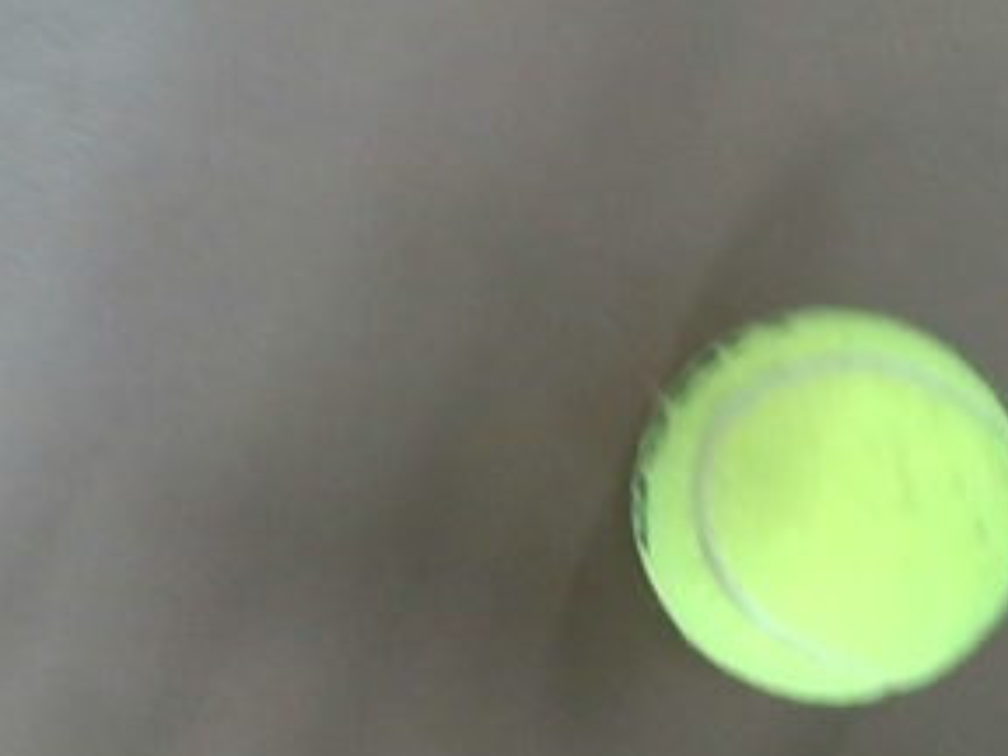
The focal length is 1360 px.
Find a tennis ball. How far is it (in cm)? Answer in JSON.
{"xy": [831, 505], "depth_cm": 20.7}
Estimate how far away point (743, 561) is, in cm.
20.8
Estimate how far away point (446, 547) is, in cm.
24.8
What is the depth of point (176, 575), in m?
0.242
